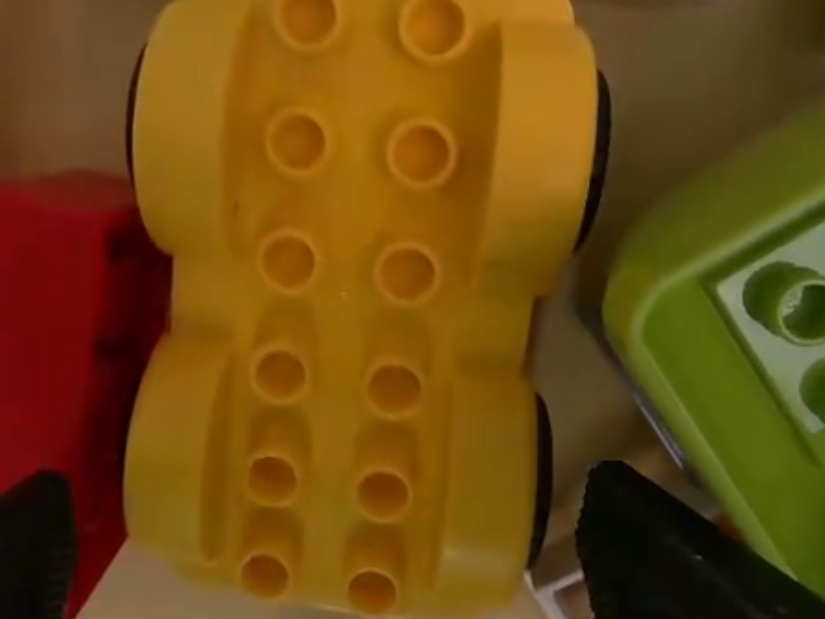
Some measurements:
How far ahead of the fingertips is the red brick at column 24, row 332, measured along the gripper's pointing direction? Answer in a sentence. The approach-axis offset between the TCP and the red brick at column 24, row 332 is 0.01 m.
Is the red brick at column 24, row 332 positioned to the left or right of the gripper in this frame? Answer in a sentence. Aligning the TCP with the red brick at column 24, row 332 requires a shift to the left.
